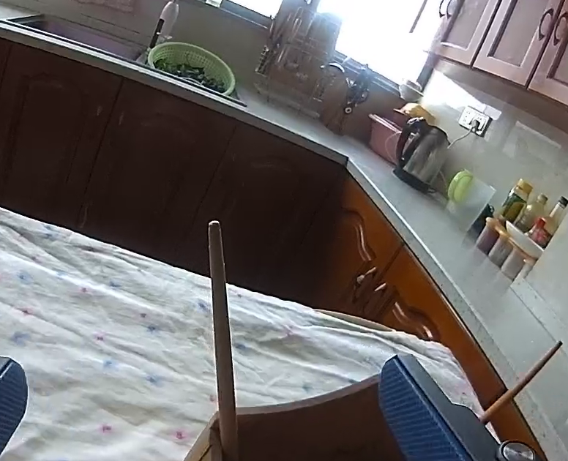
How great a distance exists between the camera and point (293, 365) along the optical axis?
470 mm

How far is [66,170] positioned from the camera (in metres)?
1.23

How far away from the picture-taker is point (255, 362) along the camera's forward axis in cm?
44.3

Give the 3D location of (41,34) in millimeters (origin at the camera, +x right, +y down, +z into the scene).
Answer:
(-661, -564, 1057)

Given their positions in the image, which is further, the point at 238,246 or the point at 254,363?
the point at 238,246

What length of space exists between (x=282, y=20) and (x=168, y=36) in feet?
1.39

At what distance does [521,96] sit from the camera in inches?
49.32

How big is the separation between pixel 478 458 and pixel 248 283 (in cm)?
145.7

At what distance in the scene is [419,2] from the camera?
1.73m

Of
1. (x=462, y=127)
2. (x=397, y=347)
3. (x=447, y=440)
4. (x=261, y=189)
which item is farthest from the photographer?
(x=462, y=127)

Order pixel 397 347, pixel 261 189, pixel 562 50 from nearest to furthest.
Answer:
pixel 397 347, pixel 562 50, pixel 261 189

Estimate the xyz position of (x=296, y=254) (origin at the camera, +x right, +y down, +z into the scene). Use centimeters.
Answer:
(4.3, 7.8, 149.3)

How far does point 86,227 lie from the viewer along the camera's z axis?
1327 millimetres

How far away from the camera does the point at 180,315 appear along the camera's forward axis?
43.9 centimetres

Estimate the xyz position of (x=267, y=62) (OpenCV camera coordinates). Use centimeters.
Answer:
(-4.5, -60.7, 156.6)

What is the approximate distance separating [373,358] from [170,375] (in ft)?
0.93

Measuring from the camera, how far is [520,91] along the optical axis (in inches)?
46.36

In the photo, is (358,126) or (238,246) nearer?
(238,246)

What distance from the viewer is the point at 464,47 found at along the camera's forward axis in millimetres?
1407

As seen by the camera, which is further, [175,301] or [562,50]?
[562,50]

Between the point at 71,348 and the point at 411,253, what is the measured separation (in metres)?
0.79

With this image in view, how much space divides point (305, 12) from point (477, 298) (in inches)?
48.48

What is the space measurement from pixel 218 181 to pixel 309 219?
0.32m
